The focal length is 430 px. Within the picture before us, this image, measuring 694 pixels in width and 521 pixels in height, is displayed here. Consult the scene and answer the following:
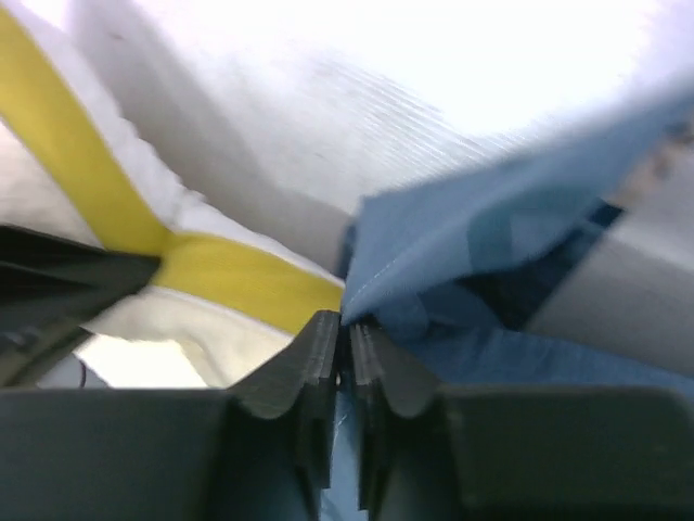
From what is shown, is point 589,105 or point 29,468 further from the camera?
point 589,105

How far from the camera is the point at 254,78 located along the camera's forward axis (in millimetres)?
242

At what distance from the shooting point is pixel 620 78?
6.03 inches

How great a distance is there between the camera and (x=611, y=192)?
0.549 ft

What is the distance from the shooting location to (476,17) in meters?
0.169

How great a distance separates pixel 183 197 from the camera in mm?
254

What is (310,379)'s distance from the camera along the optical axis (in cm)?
8.4

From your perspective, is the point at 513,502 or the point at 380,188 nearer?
the point at 513,502

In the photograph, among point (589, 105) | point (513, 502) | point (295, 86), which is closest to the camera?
point (513, 502)

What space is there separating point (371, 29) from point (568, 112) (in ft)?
0.309

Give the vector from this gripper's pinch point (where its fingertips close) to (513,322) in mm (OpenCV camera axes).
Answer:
(84, 8, 61)

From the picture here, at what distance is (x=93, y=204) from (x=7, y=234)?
0.132ft

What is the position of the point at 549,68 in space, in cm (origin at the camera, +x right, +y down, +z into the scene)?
(7.8, -7.7, 16.4)

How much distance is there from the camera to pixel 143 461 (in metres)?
0.029

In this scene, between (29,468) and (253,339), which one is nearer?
(29,468)

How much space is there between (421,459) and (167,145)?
32.5cm

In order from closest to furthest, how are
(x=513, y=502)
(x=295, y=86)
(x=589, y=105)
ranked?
(x=513, y=502), (x=589, y=105), (x=295, y=86)

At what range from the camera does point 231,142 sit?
0.276m

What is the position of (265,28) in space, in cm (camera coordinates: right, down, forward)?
(-4.5, -12.7, 22.2)

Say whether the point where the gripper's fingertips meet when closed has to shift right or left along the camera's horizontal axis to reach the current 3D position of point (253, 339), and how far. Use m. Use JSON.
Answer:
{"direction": "left", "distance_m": 0.041}

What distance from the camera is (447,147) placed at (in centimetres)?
20.0

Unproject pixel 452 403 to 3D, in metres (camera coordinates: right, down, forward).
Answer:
(0.008, 0.010, 0.032)

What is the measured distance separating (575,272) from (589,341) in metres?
0.038

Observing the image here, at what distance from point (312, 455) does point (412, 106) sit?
0.581 feet

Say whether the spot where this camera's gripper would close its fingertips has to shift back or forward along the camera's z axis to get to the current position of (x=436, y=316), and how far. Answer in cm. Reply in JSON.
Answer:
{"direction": "forward", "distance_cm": 4.5}

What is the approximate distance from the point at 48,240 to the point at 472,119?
8.14 inches

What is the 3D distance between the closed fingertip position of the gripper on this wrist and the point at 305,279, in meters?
0.067
